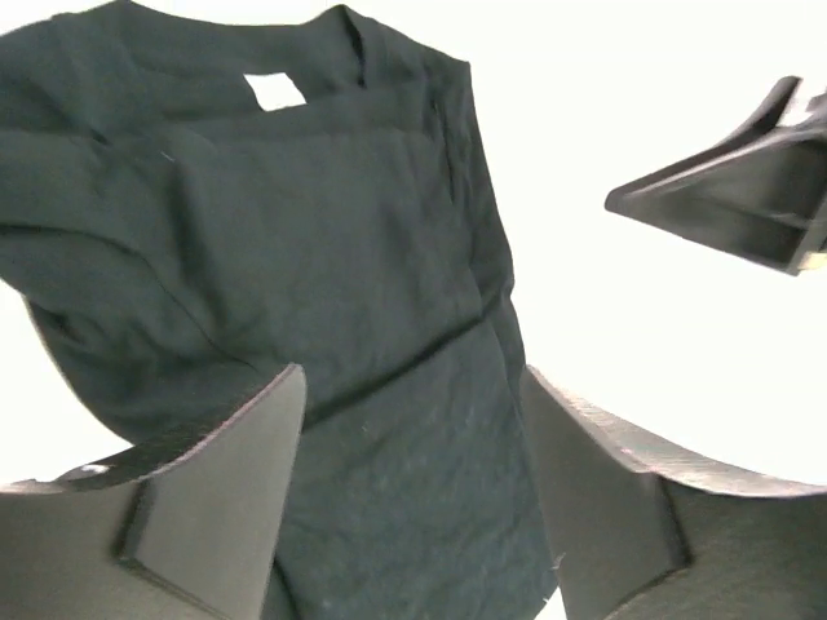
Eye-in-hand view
The sideways correction needed to align the end effector with the small white neck label is 6.5 centimetres left.
In the left-right direction, the black cloth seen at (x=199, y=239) is displaced from the claw by 9.0 centimetres left.
Ignoring sideways offset, the small white neck label is ahead of the fingertips along the tool axis by 18.7 centimetres.
